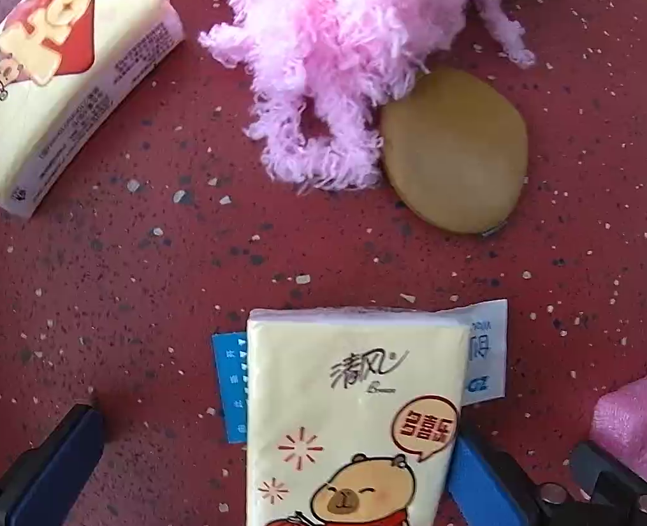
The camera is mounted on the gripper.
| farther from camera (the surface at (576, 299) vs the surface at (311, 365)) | The surface at (576, 299). |
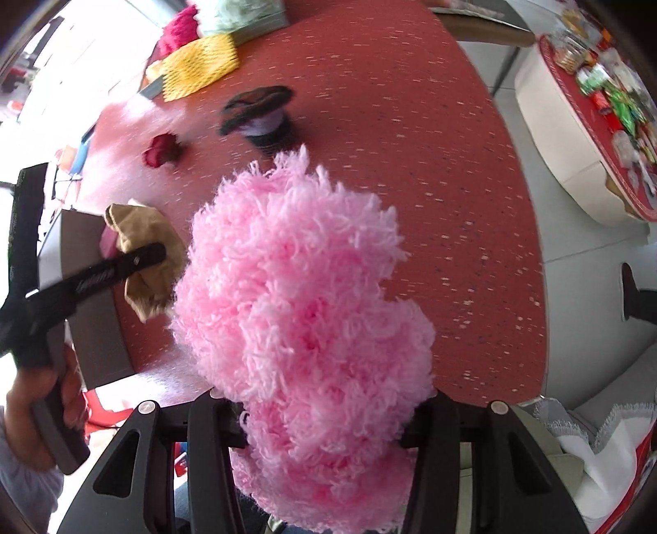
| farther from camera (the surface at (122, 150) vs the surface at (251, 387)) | The surface at (122, 150). |
